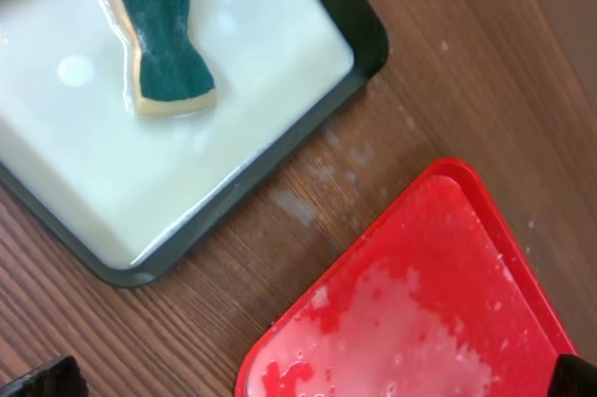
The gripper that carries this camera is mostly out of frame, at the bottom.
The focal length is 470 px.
Operator: What is the two-direction offset between the gripper axis and the green sponge located at 159,33? Answer in centimeters. Use signs: + is left and up.
Robot: (+9.8, +4.9)
Operator: Project the fingertip-to-green sponge located at 159,33 vector onto the approach axis: how long is it? Answer in centimeters.
Robot: 23.4
